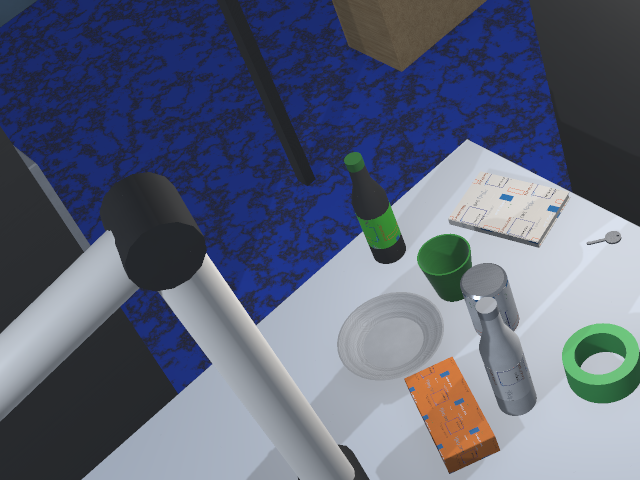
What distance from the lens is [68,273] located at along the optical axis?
128.7cm

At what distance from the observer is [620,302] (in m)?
1.91

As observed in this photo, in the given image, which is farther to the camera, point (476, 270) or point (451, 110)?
point (451, 110)

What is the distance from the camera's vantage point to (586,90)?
2289 millimetres

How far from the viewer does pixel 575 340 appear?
72.12 inches

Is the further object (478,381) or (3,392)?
(478,381)

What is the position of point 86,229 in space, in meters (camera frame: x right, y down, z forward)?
(-0.702, -0.032, 3.659)

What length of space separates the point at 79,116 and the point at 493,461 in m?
2.62

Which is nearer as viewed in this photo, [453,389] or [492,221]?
[453,389]

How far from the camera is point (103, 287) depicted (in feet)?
4.17

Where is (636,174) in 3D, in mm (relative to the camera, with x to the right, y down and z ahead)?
(612, -127, 2351)

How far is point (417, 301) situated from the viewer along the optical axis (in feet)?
6.61

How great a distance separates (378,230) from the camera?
2.06m

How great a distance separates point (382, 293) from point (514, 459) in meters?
0.41

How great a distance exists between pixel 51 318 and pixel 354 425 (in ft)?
2.45

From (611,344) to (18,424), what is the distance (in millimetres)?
1434

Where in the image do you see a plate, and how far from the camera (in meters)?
[390,336], 2.004 meters

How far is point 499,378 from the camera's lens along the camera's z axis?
5.797 ft
